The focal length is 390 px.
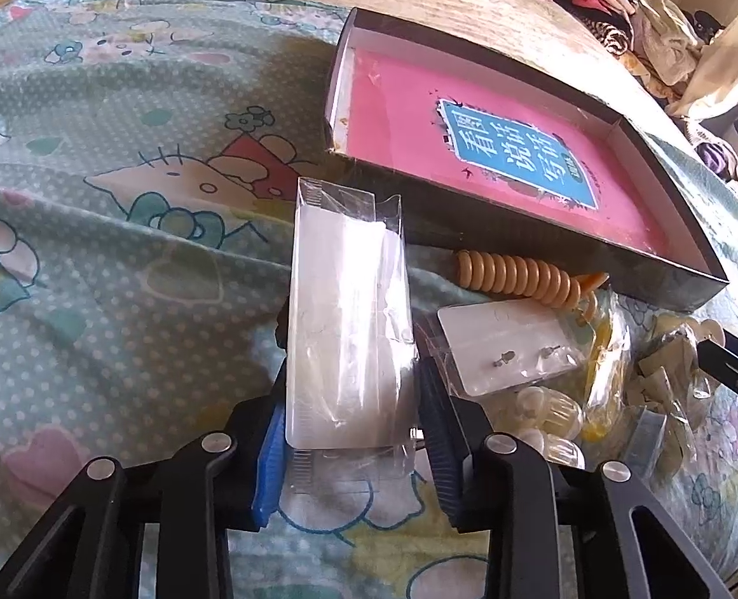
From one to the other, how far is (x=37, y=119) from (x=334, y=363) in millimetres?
242

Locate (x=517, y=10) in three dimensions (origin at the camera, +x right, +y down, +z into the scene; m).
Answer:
(0.356, -0.667, 0.683)

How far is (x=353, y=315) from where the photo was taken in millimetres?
112

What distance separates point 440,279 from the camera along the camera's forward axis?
0.533ft

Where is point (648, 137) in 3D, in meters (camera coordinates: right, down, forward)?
(0.417, -0.230, 0.433)

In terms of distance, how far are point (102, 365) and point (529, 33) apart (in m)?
0.790

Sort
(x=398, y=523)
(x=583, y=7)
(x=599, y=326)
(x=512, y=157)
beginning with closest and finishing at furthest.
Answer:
(x=398, y=523), (x=599, y=326), (x=512, y=157), (x=583, y=7)

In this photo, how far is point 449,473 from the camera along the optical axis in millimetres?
76

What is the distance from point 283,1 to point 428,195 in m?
0.336

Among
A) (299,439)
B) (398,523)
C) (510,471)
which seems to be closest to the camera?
(510,471)

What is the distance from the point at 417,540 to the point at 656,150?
0.543m

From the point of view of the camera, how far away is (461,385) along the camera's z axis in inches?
5.64

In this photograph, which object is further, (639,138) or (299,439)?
(639,138)

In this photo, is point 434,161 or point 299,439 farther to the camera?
point 434,161

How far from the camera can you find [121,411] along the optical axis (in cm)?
10.5

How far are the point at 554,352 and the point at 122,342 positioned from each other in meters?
0.173

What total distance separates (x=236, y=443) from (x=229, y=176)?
0.458 ft

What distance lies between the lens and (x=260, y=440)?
78 millimetres

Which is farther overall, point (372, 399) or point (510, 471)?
point (372, 399)

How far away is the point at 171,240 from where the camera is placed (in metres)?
0.132

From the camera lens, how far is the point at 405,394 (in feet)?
0.358

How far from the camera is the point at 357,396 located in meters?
0.104

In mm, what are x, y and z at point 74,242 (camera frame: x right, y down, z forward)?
(-118, -21, 123)
